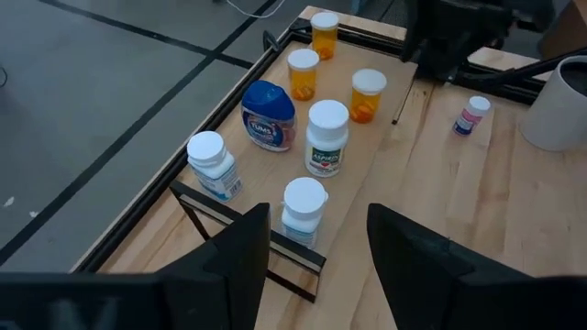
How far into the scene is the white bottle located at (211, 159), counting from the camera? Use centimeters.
Roughly 30.9 centimeters.
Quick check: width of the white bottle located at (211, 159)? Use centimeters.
Maybe 4.4 centimeters.
